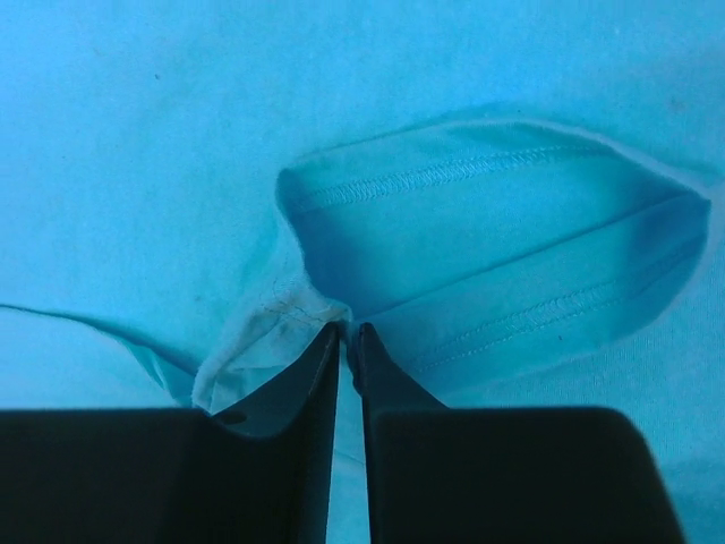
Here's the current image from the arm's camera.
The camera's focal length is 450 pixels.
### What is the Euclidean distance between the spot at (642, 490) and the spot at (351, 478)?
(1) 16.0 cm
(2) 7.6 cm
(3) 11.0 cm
1

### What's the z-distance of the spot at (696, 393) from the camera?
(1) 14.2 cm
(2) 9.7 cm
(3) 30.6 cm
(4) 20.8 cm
1

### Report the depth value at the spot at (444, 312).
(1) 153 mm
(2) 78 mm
1

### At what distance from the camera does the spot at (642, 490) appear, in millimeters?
30 mm

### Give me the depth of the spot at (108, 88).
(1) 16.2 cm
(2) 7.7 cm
1

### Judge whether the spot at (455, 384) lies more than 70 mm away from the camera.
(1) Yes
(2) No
1

